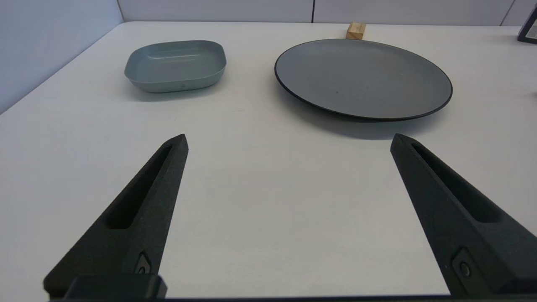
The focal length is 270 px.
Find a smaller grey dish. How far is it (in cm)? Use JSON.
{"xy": [170, 66], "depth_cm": 40.2}
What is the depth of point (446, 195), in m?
0.082
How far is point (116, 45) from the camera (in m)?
0.472
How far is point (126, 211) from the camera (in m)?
0.080
